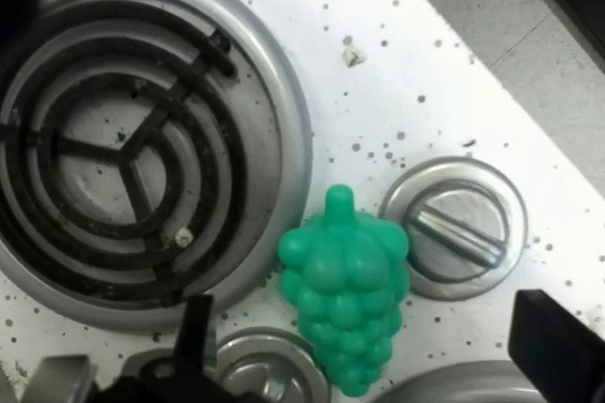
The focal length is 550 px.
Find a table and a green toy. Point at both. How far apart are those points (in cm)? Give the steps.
Table: at (428, 121), depth ≈ 19.7 cm
Green toy: at (346, 291), depth ≈ 18.1 cm
Difference across the image ≈ 6.8 cm
Depth difference = 19.7 - 18.1 = 1.6 cm
Distance = sqrt(difference across the image^2 + depth difference^2) = sqrt(6.8^2 + 1.6^2) = 7.0 cm
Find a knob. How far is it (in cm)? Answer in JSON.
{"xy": [456, 229], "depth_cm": 19.6}
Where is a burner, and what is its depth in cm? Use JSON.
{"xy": [120, 155], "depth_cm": 20.3}
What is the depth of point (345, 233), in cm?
18.1
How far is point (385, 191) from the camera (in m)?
0.202
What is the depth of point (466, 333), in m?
0.212
